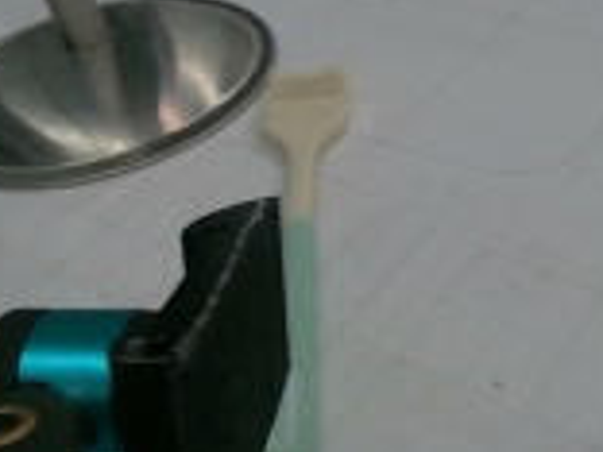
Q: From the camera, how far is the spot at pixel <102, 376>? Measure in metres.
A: 0.08
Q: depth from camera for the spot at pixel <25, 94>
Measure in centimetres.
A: 35
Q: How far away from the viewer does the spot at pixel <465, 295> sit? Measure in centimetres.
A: 24
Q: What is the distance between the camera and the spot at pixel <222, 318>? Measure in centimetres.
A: 8
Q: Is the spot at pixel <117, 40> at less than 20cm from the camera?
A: No.
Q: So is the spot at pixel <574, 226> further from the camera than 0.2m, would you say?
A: Yes.
